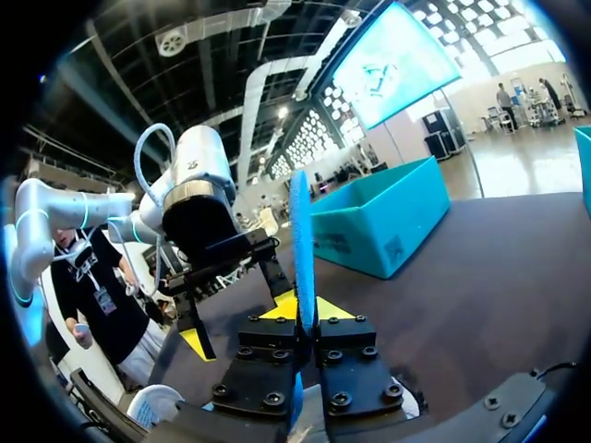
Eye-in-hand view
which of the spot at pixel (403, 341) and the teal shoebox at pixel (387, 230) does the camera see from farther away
The teal shoebox at pixel (387, 230).
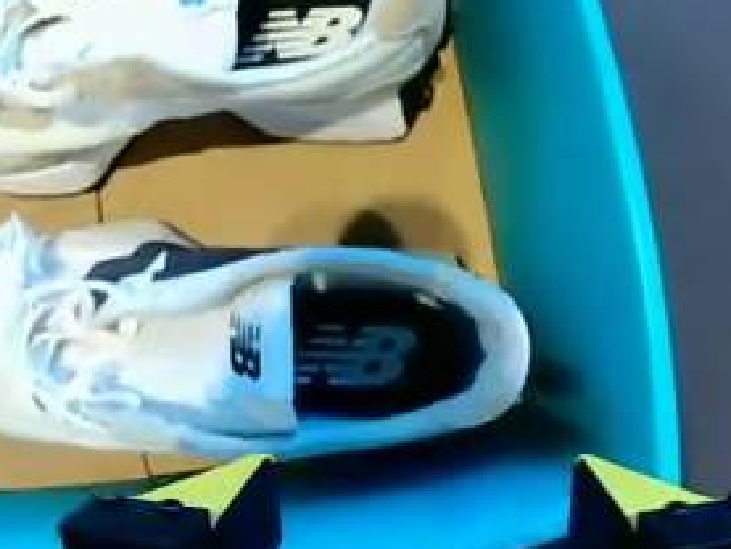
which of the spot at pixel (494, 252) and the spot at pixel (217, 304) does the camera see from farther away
The spot at pixel (494, 252).
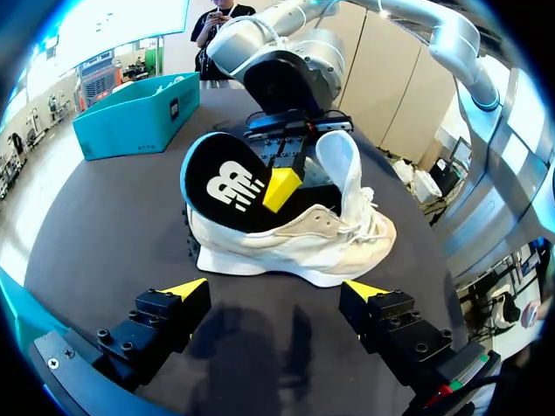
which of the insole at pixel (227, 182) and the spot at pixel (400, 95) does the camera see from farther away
The spot at pixel (400, 95).
